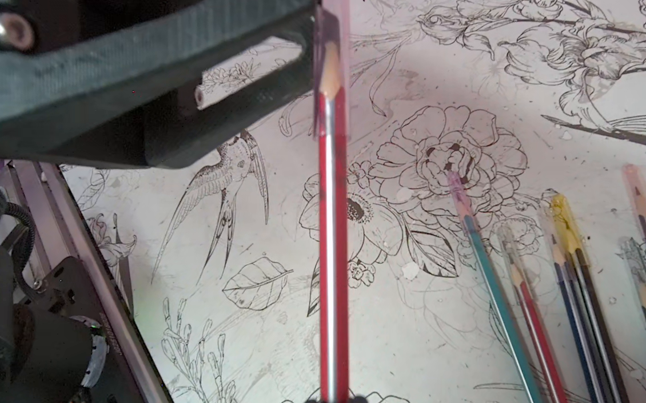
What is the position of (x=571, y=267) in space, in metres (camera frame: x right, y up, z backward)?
(0.150, -0.037, -0.228)

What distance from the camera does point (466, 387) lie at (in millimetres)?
222

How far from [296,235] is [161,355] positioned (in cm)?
13.4

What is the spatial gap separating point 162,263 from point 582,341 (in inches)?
12.41

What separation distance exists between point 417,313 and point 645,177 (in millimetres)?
166

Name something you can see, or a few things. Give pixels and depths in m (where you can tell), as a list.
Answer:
- red pencil [334, 253]: 0.091 m
- clear pinkish protective cover [333, 3]

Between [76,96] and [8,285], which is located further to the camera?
[8,285]

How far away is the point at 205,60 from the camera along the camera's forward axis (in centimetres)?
8.5

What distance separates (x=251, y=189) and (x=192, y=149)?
0.212m

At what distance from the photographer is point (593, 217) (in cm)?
24.1

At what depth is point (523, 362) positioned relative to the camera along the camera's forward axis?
0.705ft

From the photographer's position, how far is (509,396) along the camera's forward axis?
0.701ft

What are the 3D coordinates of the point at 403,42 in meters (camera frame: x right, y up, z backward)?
(0.078, 0.142, -0.369)

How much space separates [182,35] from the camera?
82 millimetres

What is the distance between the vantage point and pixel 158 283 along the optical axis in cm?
33.3

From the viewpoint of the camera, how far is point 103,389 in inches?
11.38

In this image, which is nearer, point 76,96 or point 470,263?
point 76,96
